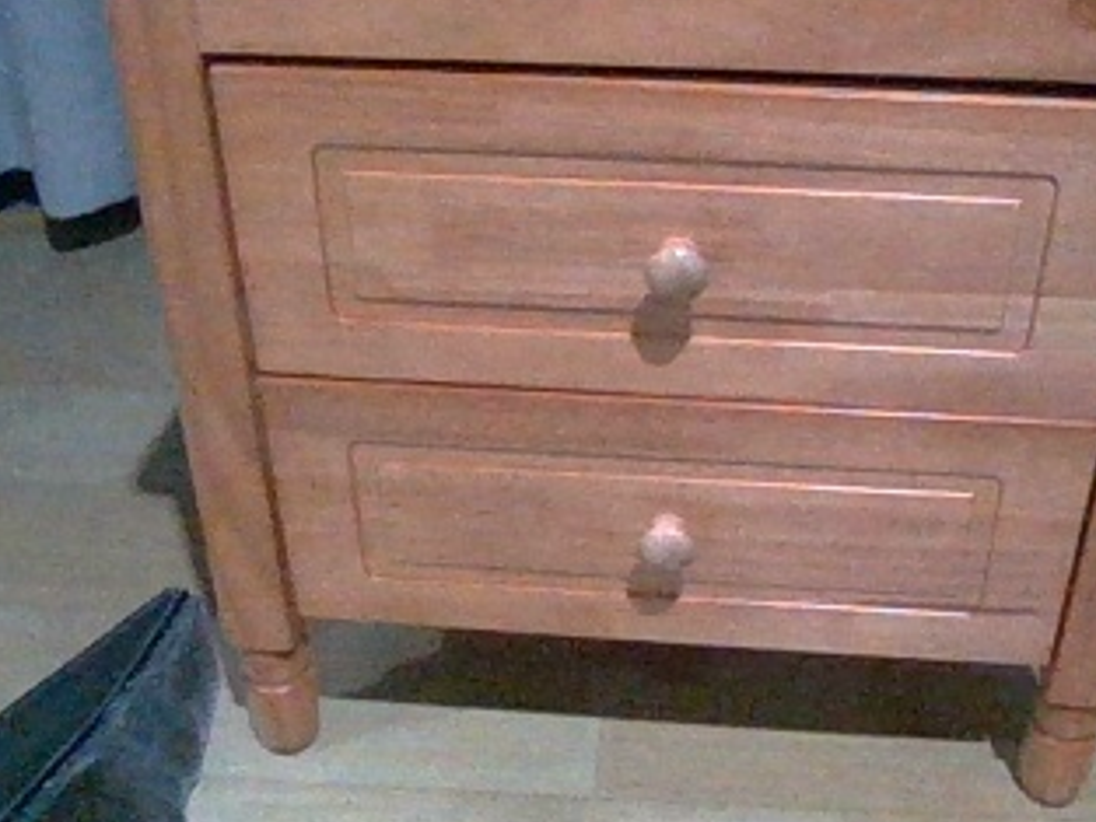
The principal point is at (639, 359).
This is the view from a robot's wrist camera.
Prompt: What are the camera-frame x, y, z coordinates of the knob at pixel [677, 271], in metres? The axes are x right, y down, z forward.
Response: [0.015, -0.035, 0.554]

